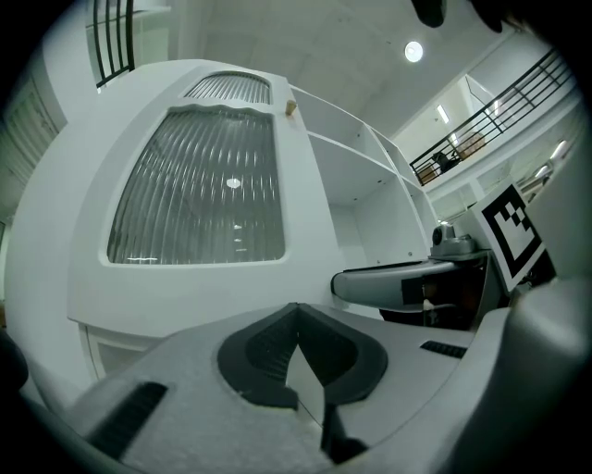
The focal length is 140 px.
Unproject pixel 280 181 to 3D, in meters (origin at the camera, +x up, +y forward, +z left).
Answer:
(0.062, 0.157, 0.018)

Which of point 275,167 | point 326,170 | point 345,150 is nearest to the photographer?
point 275,167

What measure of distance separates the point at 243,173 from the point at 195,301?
144 millimetres

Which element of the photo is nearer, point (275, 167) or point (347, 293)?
point (347, 293)

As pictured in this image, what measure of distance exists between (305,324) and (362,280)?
56 millimetres

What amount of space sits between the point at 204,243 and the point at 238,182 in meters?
0.076

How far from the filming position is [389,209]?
0.442 metres

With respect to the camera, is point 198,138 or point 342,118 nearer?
point 198,138

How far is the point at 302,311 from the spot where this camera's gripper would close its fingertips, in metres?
0.015

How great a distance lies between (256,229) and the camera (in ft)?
0.453

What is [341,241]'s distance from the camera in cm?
51.3

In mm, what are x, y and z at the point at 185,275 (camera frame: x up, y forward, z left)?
(-37, 105, 101)

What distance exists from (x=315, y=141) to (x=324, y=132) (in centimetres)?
38.0

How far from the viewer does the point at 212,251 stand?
115 millimetres

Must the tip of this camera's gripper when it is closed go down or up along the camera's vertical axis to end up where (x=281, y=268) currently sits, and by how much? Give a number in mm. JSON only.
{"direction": "up", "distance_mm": 22}

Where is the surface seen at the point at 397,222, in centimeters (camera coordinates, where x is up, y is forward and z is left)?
(4.3, 41.9, -34.6)

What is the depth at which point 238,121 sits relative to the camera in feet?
0.578

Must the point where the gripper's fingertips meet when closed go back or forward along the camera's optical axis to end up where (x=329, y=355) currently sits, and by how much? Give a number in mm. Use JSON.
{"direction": "back", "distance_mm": 42}

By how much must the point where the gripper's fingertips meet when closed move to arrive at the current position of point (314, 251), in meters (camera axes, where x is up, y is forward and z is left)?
(0.036, 0.035, -0.011)

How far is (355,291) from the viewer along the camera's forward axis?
108mm

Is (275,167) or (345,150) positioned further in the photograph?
(345,150)

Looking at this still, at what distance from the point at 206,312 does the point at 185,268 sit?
0.147 ft

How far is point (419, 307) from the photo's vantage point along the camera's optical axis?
2.67 inches

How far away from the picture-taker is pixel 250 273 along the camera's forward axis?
0.398 feet

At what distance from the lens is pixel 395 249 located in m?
0.427

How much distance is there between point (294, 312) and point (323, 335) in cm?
2.9

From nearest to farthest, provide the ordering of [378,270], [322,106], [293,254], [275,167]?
[378,270] → [293,254] → [275,167] → [322,106]
